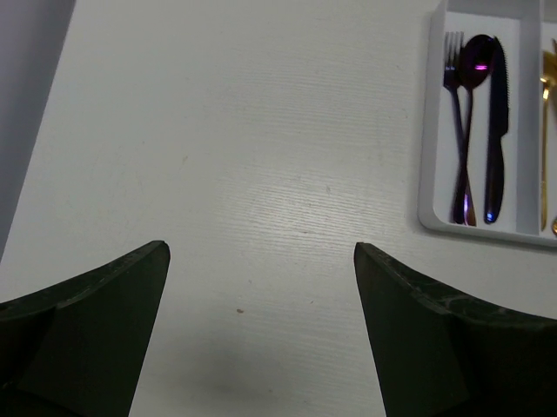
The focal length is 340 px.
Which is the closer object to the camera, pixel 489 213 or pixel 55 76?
pixel 489 213

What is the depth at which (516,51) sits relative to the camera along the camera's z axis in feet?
1.253

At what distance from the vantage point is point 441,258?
345mm

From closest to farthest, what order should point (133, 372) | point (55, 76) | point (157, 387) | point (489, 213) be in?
point (133, 372) → point (157, 387) → point (489, 213) → point (55, 76)

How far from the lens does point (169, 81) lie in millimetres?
383

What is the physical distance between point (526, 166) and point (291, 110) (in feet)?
0.830

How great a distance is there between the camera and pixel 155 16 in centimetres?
39.8

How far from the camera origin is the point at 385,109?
0.375 m

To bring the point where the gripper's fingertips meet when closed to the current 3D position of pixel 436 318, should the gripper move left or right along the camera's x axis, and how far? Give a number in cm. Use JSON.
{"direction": "right", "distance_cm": 4.2}

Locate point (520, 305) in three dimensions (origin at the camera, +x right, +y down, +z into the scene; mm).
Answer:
(247, 93, 336)

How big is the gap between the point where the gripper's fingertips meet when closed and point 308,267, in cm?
20.3

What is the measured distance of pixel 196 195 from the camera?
0.359 metres

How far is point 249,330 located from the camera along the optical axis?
0.333 meters

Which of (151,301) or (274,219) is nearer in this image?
(151,301)

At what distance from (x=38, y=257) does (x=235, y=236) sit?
0.204 metres

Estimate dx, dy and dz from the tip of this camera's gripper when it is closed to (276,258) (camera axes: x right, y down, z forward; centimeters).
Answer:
(1.0, 3.0, 19.7)

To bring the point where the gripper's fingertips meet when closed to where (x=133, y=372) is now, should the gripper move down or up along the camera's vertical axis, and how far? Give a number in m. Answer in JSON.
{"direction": "down", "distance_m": 0.038}

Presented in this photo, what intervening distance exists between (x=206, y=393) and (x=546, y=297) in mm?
347

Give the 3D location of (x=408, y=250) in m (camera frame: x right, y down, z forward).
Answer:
(0.139, 0.040, 0.346)

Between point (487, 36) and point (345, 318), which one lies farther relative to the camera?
point (487, 36)

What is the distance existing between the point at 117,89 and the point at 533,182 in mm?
456

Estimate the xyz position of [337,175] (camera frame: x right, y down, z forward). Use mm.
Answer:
(69, -39, 361)

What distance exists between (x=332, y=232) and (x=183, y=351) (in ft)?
0.619

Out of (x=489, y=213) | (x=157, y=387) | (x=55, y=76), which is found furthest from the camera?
(x=55, y=76)

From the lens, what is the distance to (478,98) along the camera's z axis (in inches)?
14.66

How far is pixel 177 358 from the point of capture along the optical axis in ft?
1.079

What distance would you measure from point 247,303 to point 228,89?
23.2 centimetres
